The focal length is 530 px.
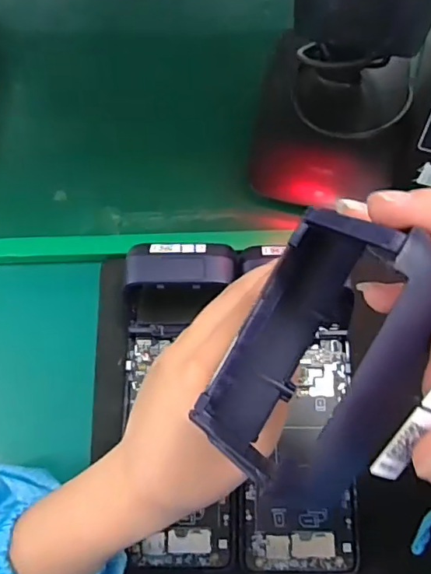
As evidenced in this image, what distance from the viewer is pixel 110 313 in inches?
16.40

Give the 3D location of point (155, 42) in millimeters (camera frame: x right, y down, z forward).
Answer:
(-56, -230, 517)

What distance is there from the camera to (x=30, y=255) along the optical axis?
0.438 metres

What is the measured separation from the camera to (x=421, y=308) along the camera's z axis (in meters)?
0.132

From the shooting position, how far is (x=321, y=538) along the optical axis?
340 millimetres

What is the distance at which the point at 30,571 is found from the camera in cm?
25.9

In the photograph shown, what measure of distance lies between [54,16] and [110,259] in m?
0.272

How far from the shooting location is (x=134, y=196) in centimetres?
44.4

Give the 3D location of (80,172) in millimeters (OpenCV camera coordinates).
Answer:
(-113, -95, 458)

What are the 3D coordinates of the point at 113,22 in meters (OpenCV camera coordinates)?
(-0.099, -0.256, 0.537)

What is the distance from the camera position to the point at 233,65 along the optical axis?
48.4 cm

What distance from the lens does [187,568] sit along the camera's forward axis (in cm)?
34.3

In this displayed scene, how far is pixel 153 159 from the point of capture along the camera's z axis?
0.459 metres

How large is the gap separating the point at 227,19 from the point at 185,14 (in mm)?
45
